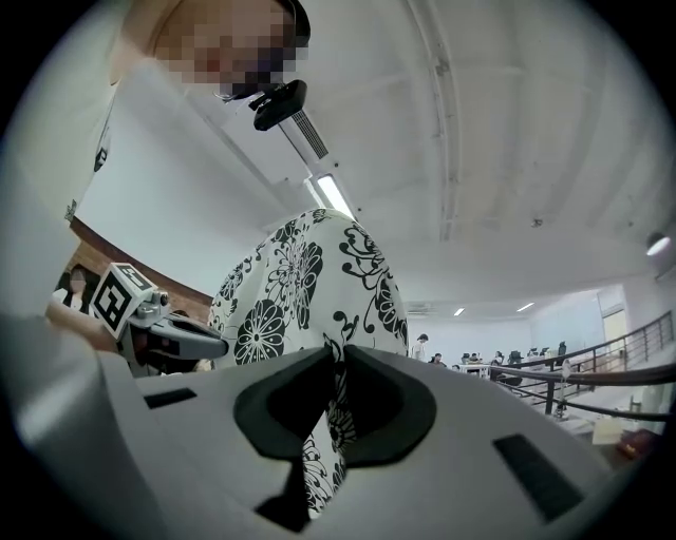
depth reading for the spot at pixel (x=210, y=162): 1.87 m
the spot at pixel (x=346, y=164)/the spot at pixel (x=218, y=237) closer to camera: The spot at pixel (x=218, y=237)
the spot at pixel (x=382, y=134) depth value: 2.27 m
